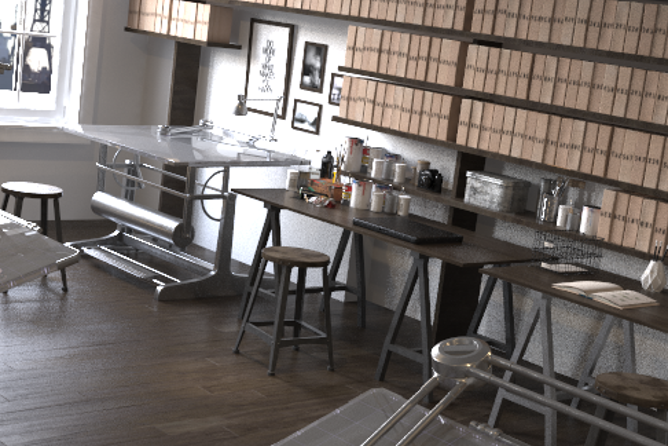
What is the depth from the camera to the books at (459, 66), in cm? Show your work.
Opposite edges: (460, 42), (453, 86)
Physical size across the line of sight ≈ 21.9 cm
Size in the image = √((460 - 453)² + (86 - 42)²) = 45 px
Focal length ≈ 1220 px
Depth = focal length · physical size / size in the image = 1220 · 21.9 / 45 = 593.7 cm
